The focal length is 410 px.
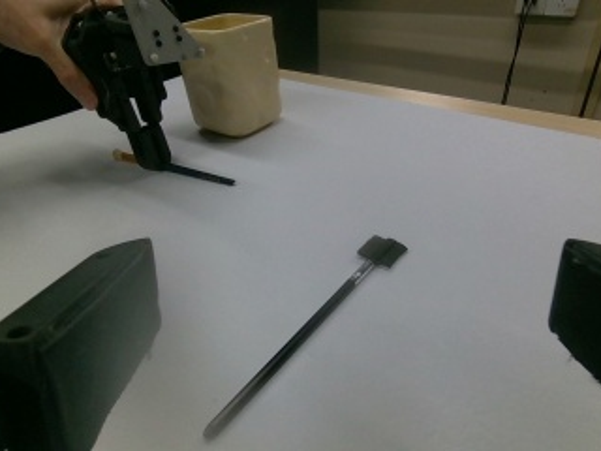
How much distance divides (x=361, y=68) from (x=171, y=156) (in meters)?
1.415

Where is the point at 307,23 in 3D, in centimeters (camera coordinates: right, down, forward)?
(2.3, -68.0, 136.7)

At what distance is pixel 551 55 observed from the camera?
4.114ft

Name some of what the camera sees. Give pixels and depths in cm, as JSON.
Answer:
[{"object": "cup", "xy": [231, 70], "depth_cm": 40.1}, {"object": "stick", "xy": [201, 175], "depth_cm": 38.1}]

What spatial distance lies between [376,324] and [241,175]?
0.683 feet

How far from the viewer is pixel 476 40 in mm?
1356

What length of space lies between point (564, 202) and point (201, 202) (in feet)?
0.929

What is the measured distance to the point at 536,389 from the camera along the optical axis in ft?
0.592

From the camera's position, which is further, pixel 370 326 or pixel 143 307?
pixel 370 326

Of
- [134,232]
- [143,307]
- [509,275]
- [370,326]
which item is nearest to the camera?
[143,307]

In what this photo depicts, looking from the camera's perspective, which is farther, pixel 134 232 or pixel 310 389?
pixel 134 232

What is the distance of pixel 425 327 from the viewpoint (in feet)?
0.708

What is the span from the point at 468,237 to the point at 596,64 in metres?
1.322

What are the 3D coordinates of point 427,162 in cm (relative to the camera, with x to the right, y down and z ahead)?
(11.5, -5.7, 36.5)

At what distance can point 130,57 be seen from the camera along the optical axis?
1.094 ft

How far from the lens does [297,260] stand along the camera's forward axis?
0.273 metres

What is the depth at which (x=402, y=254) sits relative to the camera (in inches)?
10.46

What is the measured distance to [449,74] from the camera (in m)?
1.466
